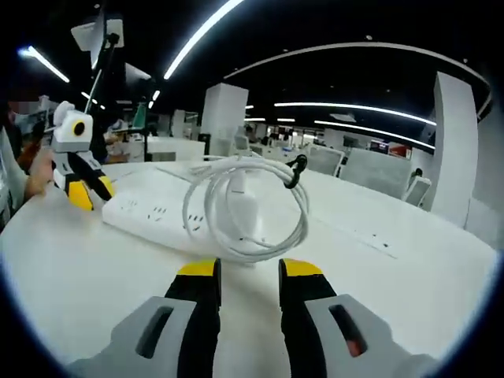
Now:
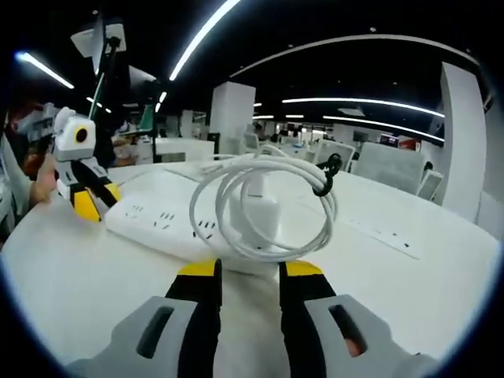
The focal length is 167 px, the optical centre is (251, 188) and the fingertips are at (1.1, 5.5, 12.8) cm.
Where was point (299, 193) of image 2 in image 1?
[284, 194]
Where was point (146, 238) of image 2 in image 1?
[140, 229]
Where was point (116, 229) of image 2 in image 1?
[112, 222]
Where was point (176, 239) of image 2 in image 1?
[168, 231]
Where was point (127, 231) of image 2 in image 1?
[122, 223]
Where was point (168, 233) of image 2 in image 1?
[160, 225]
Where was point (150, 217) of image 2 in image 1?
[143, 211]
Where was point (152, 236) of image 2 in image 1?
[146, 228]
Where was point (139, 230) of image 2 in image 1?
[134, 222]
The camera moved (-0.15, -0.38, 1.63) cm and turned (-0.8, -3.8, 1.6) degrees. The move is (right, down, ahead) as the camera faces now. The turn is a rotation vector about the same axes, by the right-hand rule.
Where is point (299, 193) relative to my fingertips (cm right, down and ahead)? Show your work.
Same point in image 1: (284, 194)
Lens distortion: small
Corrected for the turn = (284, 194) rotated by (0.8, 3.8, -1.6) degrees = (296, 191)
Parallax in x = 296 - 299 = -3 px, too small to triangulate
Depth ~ 36.6 cm
Right of the camera ~ 11.0 cm
Down from the camera ~ 1.1 cm
From the fingertips = (right, down, depth) - fingertips = (11.0, 1.1, 36.6) - (1.1, 5.5, 12.8) = (9.9, -4.4, 23.8) cm
Between the fingers? no
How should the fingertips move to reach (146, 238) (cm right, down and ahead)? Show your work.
Same point in image 1: (140, 229)
Lens distortion: too large to triangulate
Depth ~ 14.5 cm
Right of the camera ~ -10.9 cm
Down from the camera ~ 5.2 cm
From the fingertips = (right, down, depth) - fingertips = (-10.9, 5.2, 14.5) - (1.1, 5.5, 12.8) = (-12.0, -0.3, 1.7) cm
Between the fingers? no
